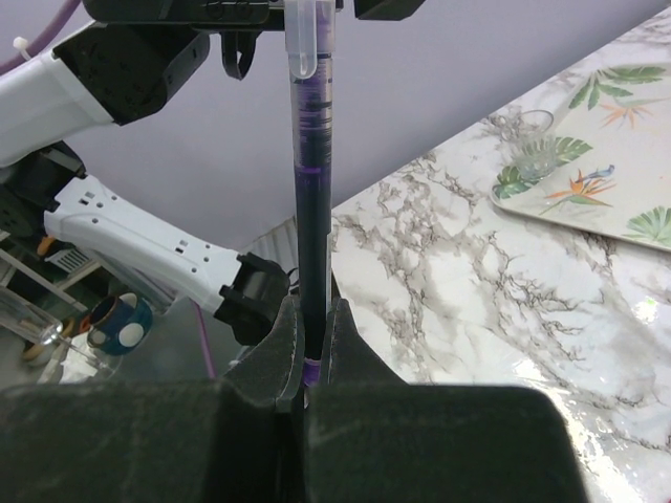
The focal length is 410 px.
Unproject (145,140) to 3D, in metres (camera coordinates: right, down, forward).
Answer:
(-0.302, -0.177, 0.640)

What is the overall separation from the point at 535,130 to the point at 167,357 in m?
0.66

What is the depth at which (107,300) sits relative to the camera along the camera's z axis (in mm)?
727

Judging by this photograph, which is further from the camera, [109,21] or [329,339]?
[109,21]

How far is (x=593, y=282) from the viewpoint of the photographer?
16.47 inches

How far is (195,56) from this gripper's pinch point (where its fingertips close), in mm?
217

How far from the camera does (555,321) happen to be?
41.2 cm

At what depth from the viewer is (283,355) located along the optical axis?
91 millimetres

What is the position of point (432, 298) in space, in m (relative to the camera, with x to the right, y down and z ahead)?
(0.116, 0.054, 0.505)

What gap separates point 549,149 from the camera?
1.763ft

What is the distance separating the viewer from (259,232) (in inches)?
31.02

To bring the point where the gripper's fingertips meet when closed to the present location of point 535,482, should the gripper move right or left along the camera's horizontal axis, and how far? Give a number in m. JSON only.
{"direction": "right", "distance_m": 0.020}

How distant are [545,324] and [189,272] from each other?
37.3 centimetres

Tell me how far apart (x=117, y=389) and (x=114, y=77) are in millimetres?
275

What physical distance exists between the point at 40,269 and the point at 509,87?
98.66 inches

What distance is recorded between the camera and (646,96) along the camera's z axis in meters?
0.54

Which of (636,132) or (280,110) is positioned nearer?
(636,132)

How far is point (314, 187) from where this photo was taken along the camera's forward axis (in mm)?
105

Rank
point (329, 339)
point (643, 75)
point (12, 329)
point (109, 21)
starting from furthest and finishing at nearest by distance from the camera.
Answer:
1. point (12, 329)
2. point (643, 75)
3. point (109, 21)
4. point (329, 339)

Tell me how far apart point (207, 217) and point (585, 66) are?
68.7cm

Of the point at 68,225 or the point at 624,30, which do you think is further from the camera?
the point at 624,30

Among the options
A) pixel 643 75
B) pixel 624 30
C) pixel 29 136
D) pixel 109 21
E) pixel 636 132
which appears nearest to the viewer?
pixel 109 21

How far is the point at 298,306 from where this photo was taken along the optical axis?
12.9 cm

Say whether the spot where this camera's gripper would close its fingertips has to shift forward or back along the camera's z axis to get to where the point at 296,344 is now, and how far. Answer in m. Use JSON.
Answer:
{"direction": "back", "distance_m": 0.051}

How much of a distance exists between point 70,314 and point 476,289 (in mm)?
2624

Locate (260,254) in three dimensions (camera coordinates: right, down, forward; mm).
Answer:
(-143, 1, 759)

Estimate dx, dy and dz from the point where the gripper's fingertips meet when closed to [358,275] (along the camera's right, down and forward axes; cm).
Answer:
(3.5, 1.1, 44.7)
